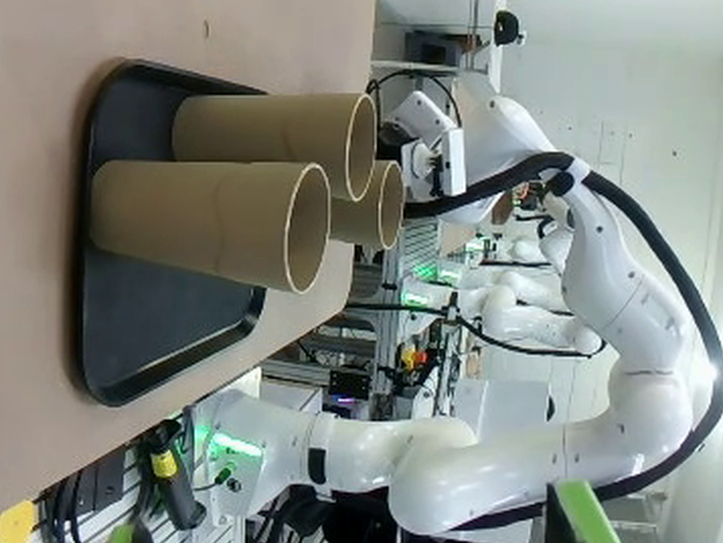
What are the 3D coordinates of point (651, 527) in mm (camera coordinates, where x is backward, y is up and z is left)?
(-4495, -1734, -1945)

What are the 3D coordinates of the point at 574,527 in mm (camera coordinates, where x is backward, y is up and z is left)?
(-114, -43, -35)

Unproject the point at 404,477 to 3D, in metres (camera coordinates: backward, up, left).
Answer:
(-0.962, -0.276, -0.057)

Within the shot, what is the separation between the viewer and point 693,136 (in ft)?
14.813

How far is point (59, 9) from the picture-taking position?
434 millimetres

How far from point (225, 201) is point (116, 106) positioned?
13.3cm

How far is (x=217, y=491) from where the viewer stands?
1.030 m

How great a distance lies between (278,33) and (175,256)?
18.93 inches

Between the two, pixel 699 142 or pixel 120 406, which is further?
pixel 699 142

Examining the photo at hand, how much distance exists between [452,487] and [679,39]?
428.5 centimetres

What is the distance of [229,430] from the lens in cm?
105.4

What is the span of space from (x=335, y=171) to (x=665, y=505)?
4.744 m

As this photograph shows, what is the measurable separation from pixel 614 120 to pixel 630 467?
4.170 meters

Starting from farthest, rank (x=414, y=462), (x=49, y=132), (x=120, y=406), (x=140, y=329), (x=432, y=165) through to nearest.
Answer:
(x=414, y=462) > (x=432, y=165) > (x=140, y=329) > (x=120, y=406) > (x=49, y=132)

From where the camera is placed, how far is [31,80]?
1.376ft

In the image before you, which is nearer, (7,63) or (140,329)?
(7,63)

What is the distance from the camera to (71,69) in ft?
1.510

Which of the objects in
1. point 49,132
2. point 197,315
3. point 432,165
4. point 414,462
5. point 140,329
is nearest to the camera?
point 49,132

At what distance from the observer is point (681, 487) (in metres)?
4.328

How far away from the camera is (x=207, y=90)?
0.625m

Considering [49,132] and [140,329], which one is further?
[140,329]

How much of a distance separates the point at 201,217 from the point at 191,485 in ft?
2.092

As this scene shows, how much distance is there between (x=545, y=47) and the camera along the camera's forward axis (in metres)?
4.624
